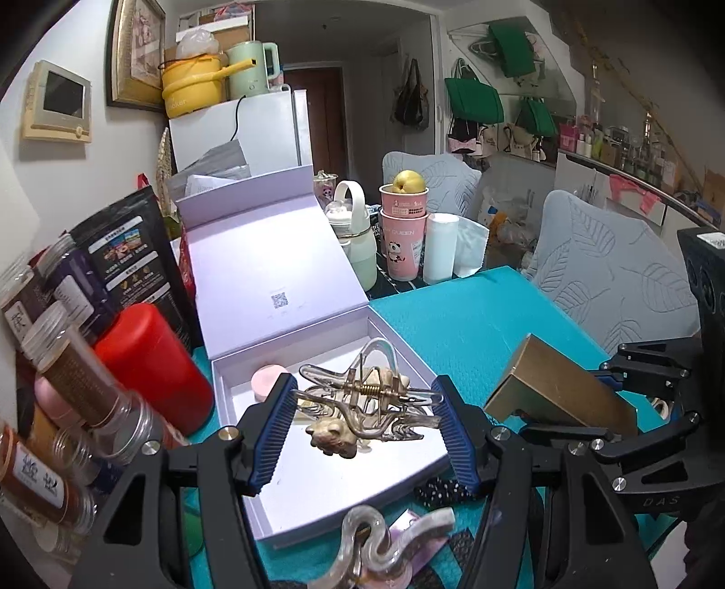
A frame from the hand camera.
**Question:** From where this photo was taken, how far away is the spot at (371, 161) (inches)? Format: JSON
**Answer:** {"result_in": 114.9}

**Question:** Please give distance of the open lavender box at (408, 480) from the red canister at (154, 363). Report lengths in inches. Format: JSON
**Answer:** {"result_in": 10.5}

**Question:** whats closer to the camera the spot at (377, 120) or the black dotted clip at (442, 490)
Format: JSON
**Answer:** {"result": "black dotted clip at (442, 490)"}

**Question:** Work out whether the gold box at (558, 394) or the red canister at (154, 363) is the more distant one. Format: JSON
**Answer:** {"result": "red canister"}

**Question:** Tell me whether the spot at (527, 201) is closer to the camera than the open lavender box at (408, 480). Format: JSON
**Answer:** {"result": false}

